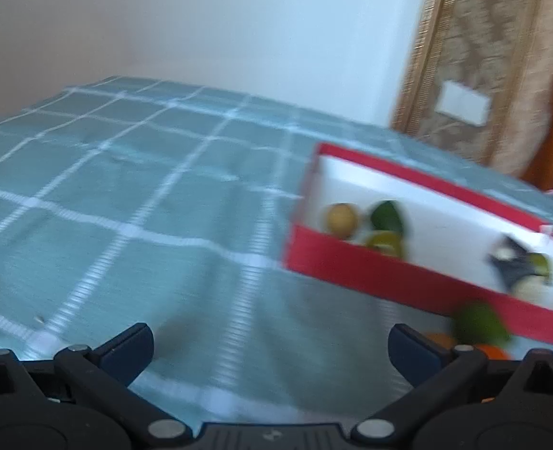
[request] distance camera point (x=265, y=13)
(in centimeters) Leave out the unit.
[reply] 74.1
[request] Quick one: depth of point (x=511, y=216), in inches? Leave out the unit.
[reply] 14.0
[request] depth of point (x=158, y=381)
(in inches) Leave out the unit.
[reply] 5.5
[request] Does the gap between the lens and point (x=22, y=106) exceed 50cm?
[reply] yes
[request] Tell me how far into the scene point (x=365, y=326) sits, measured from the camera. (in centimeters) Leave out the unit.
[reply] 20.0
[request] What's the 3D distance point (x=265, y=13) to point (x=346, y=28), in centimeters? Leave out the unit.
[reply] 20.6
